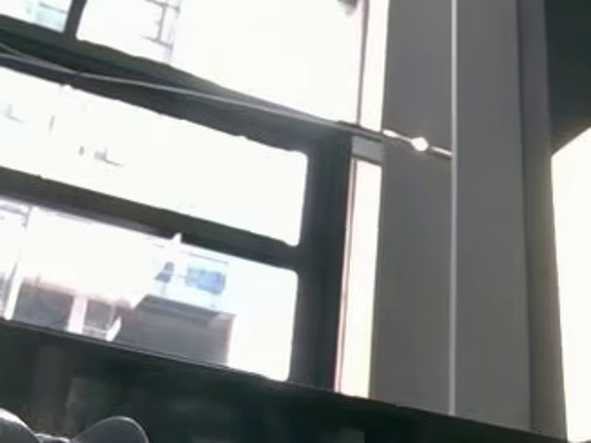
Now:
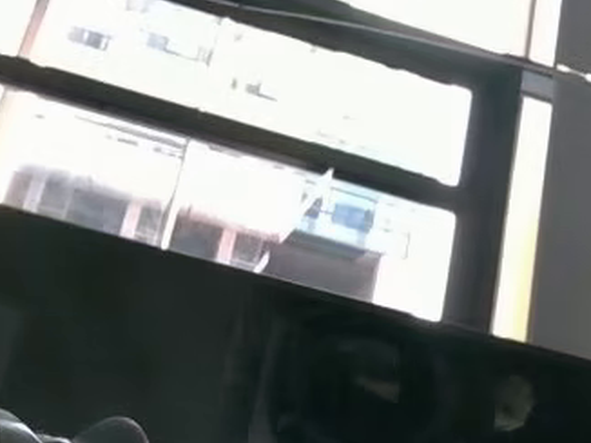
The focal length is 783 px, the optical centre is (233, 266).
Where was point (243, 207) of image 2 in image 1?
[93, 274]
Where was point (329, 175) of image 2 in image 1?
[177, 239]
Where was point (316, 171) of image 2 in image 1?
[164, 236]
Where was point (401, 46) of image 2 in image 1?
[240, 113]
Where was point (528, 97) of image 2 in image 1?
[360, 160]
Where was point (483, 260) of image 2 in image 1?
[324, 318]
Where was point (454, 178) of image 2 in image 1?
[294, 239]
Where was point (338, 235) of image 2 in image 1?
[190, 298]
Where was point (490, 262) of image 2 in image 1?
[333, 318]
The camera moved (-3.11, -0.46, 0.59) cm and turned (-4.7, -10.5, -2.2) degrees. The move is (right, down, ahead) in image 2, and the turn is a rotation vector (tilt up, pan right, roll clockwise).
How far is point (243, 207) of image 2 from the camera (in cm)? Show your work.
In image 1: (93, 274)
Lens distortion: small
Corrected for the turn = (93, 274) rotated by (4.7, 10.5, 2.2) degrees = (239, 207)
Disparity in x = 239 - 243 = -4 px, too small to triangulate
Depth by eye ~ 300.0 cm
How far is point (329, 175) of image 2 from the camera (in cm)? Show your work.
In image 1: (177, 239)
Lens distortion: small
Corrected for the turn = (177, 239) rotated by (4.7, 10.5, 2.2) degrees = (323, 175)
Disparity in x = 323 - 329 = -6 px, too small to triangulate
Depth by eye ~ 308.8 cm
